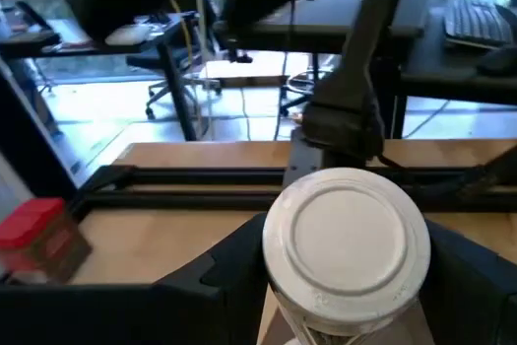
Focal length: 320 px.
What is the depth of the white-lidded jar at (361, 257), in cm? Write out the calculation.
True span ≈ 4.3 cm
Endpoints: (263, 257), (430, 257)
Span in pixels = 430 − 263 = 167 px
Depth = focal length × true span ÷ span in pixels = 320 × 4.3 ÷ 167 = 8.2 cm
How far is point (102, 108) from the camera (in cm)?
277.3
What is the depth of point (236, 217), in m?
0.427
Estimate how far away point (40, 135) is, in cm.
99.5
